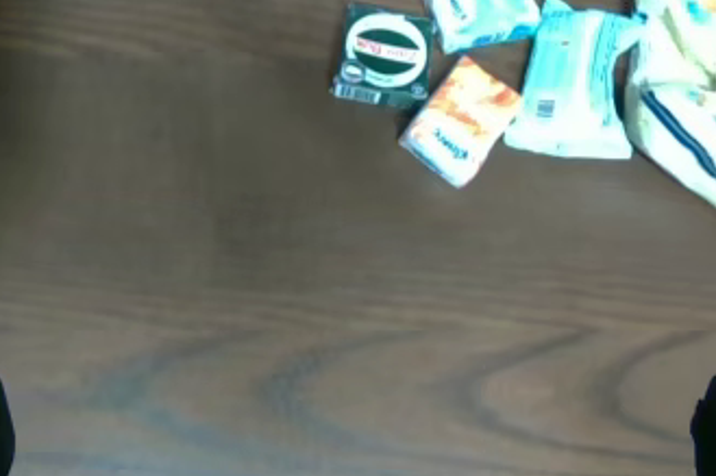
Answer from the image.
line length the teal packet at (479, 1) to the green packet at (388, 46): 3.0 inches
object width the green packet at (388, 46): 2.3 inches
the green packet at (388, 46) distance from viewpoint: 18.9 inches
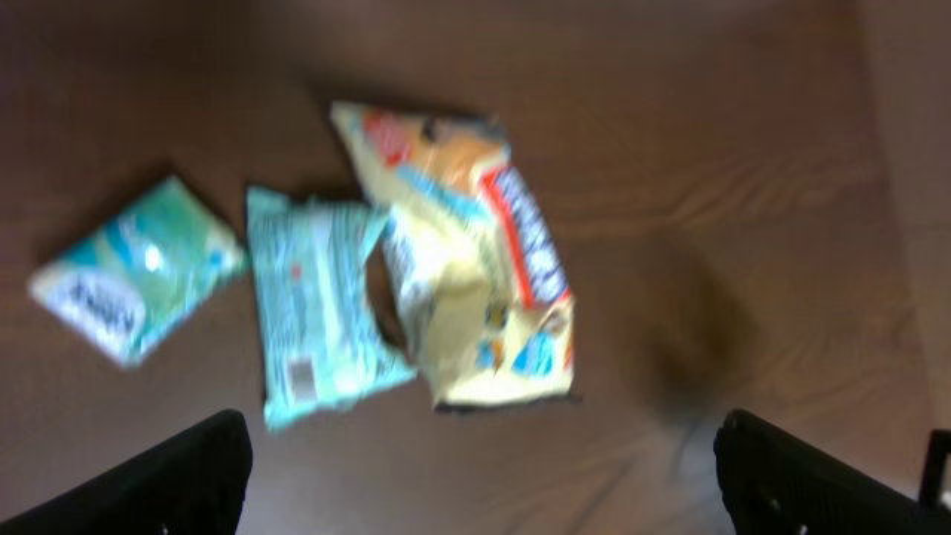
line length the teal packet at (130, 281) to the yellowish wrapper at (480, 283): 6.9 inches
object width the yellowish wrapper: 3.8 inches
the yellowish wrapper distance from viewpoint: 11.4 inches
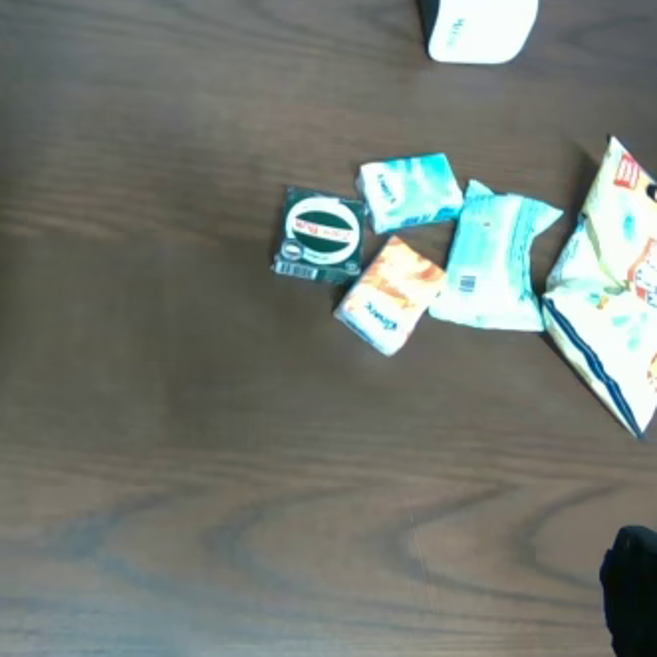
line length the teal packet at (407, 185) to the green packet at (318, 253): 3.6 inches
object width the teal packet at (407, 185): 2.9 inches
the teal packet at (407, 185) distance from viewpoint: 19.5 inches
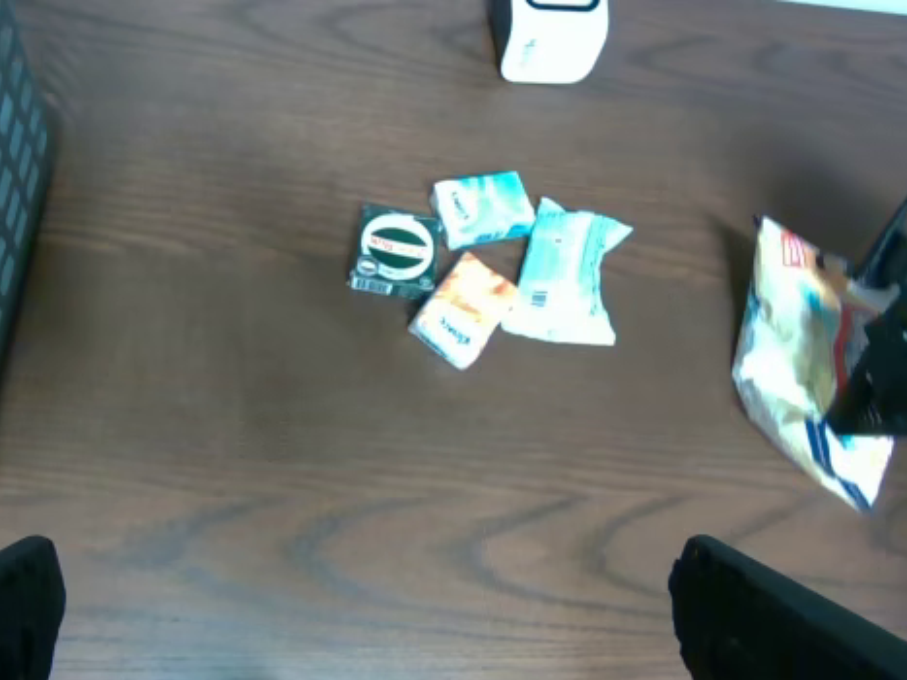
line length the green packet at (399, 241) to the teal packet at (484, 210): 2.9 inches
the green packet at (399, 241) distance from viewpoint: 19.0 inches
